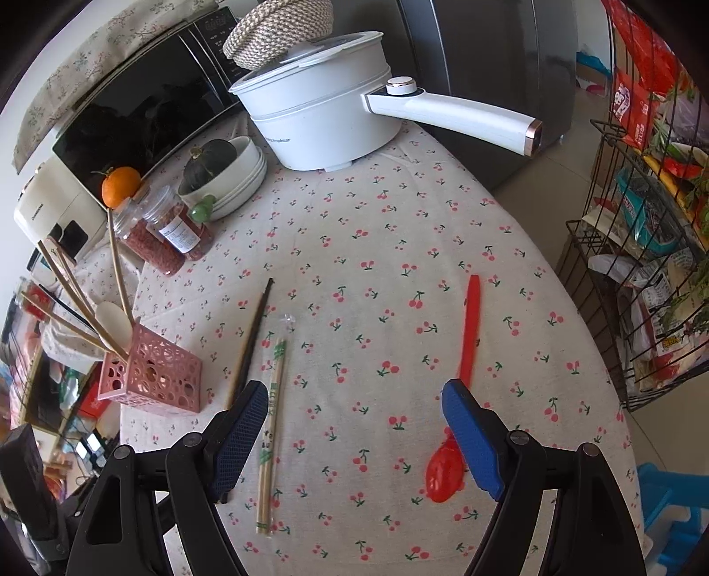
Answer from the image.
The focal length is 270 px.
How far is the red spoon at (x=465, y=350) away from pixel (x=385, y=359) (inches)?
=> Approx. 2.6 in
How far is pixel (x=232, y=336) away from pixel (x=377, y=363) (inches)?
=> Approx. 6.6 in
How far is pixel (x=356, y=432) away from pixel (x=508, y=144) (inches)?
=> Approx. 11.3 in
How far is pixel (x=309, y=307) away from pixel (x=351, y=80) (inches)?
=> Approx. 10.9 in
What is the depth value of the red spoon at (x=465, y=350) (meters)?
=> Approx. 0.203 m
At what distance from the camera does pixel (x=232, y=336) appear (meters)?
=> Approx. 0.282 m
